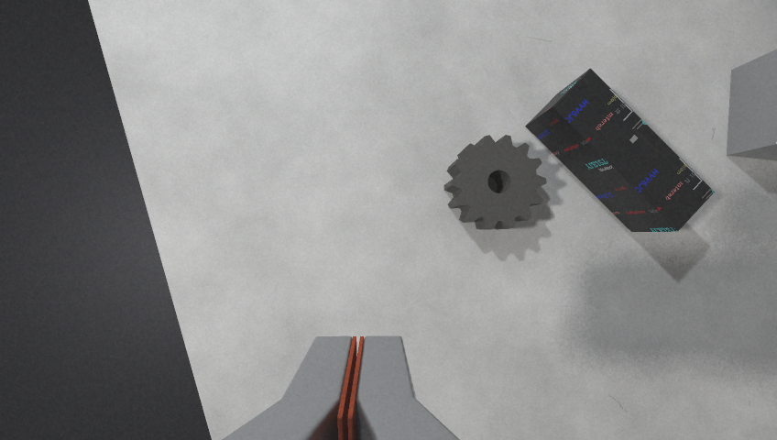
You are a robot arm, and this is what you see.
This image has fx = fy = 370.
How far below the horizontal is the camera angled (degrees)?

~87°

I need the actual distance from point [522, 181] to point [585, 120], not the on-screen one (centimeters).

~4.6cm

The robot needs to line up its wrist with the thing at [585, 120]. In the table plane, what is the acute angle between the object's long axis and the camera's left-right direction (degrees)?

~45°

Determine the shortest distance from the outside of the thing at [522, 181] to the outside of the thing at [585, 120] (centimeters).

~1.8cm

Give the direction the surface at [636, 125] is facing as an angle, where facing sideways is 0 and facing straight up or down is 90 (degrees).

~90°

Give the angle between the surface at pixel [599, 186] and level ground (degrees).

~90°

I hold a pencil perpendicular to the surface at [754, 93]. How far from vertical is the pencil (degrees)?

~90°

